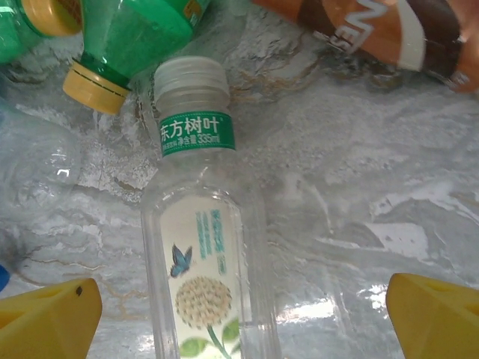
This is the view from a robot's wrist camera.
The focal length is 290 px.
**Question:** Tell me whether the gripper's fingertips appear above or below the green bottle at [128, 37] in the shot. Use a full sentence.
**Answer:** In the shot, the gripper's fingertips are below the green bottle at [128, 37].

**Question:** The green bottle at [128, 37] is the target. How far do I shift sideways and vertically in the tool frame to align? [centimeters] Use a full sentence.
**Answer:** The sideways and vertical offset from the gripper's axis to the green bottle at [128, 37] is 5.5 centimeters left and 7.4 centimeters up.

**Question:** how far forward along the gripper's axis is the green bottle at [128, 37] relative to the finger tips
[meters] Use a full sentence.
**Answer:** Along the tool axis, the green bottle at [128, 37] sits beyond the tool tip by 0.087 meters.

